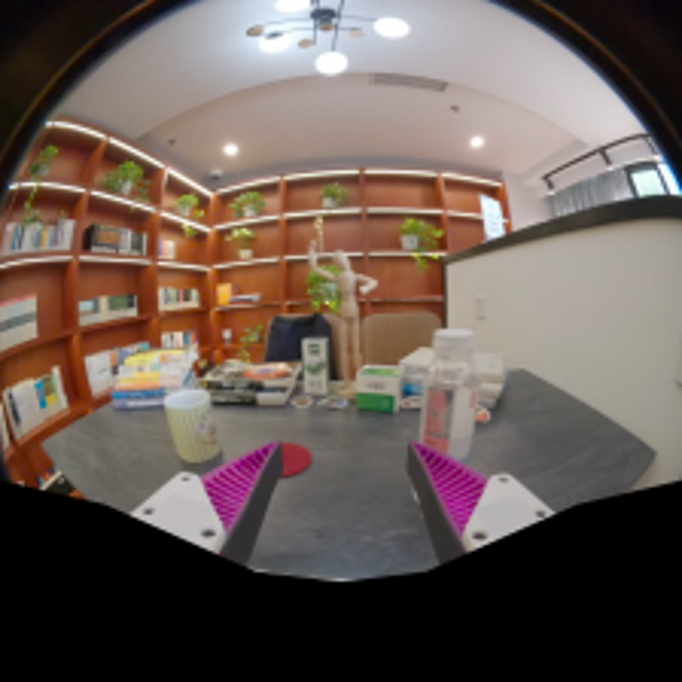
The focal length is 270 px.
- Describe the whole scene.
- A dark grey table holds a cup, a bottle, books, boxes and a wooden mannequin figure. Behind it, lit wooden shelves hold books and green plants. A white partition stands on the right, and a light fixture hangs from the ceiling.
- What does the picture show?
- A gripper with two open jaws faces a grey table holding various items, with wooden bookshelves behind it.
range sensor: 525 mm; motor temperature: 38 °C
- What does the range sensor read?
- The range sensor reads 525 mm.
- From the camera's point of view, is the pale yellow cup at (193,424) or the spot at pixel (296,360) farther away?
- The spot at pixel (296,360).
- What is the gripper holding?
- The gripper isn't holding anything.
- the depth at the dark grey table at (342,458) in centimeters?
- 35.7 cm.
